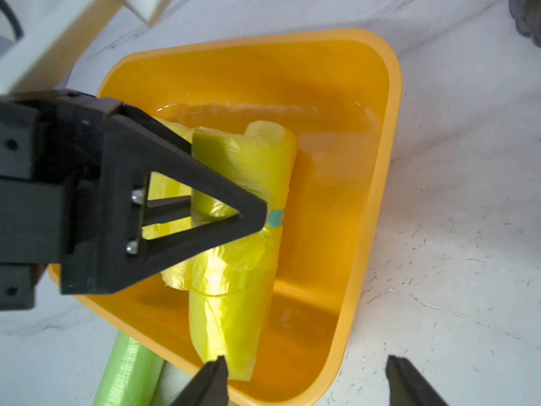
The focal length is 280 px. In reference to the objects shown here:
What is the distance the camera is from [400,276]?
0.679 feet

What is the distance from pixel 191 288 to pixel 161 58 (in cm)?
25.2

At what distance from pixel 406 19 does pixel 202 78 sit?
21.6 cm

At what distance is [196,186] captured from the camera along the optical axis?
13.4cm

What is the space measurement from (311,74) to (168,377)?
316mm

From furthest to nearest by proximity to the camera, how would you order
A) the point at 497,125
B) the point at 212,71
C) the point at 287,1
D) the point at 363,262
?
the point at 287,1 → the point at 212,71 → the point at 497,125 → the point at 363,262

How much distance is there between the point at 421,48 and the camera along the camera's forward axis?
0.245m

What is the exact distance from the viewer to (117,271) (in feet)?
0.412

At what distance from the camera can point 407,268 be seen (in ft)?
0.675

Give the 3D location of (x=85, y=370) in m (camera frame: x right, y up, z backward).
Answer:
(-0.225, -0.193, -0.367)

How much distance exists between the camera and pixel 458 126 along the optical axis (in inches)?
8.34

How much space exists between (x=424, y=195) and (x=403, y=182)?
0.063 feet

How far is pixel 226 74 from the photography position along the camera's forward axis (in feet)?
0.991

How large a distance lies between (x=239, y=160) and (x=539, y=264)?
20.5cm

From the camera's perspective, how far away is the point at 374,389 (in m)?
0.197

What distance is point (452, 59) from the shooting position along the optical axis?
0.746 feet

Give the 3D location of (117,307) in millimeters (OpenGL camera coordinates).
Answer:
(-136, -89, -268)

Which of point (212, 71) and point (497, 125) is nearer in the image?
point (497, 125)

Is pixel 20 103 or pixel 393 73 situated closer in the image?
pixel 20 103

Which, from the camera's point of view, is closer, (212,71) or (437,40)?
(437,40)

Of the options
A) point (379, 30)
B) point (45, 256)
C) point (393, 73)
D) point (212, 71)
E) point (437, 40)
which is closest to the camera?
point (45, 256)

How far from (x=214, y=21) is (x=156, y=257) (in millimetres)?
380

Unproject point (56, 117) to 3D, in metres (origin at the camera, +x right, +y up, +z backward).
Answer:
(-0.078, 0.029, -0.114)
